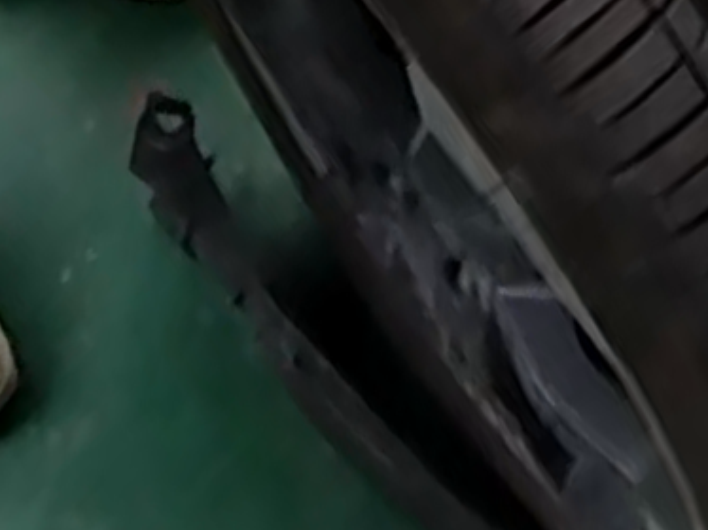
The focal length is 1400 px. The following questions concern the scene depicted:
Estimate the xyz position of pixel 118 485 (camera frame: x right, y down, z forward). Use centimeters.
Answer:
(-16.7, 15.6, 98.5)

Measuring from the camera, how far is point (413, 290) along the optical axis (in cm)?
93.5

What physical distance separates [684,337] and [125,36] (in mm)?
761

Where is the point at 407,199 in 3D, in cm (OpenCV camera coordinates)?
(2.9, -3.6, 76.7)

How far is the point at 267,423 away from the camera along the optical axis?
978mm

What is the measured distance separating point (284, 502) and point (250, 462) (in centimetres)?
3.7

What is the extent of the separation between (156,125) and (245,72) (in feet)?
0.236

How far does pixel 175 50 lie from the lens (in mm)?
1098

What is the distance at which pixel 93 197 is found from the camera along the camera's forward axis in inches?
41.62

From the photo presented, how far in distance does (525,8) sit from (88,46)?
0.738m

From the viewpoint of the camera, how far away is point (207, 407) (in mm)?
995

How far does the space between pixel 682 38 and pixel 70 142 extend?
734 millimetres

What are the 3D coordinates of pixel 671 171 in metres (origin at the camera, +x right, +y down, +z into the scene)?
(0.092, -0.027, 0.411)

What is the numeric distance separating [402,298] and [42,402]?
0.901 feet

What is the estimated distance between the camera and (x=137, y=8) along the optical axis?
1.106 meters

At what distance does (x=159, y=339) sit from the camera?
101.2 cm

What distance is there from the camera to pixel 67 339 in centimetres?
101.6

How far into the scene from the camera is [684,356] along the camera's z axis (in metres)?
0.426
